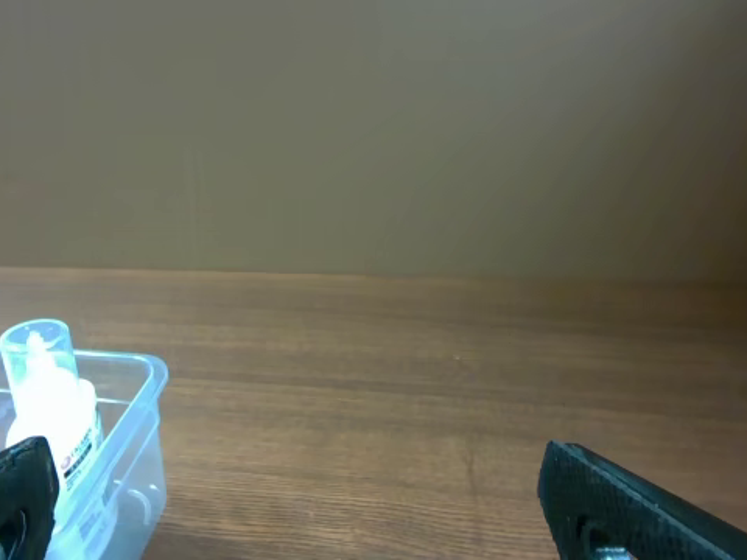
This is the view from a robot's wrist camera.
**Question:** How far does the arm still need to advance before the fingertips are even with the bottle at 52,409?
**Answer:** Roughly 11.6 cm.

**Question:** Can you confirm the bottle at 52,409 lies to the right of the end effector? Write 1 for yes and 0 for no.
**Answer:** 0

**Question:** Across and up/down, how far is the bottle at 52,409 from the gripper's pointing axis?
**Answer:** Left 12.3 cm, down 8.3 cm.

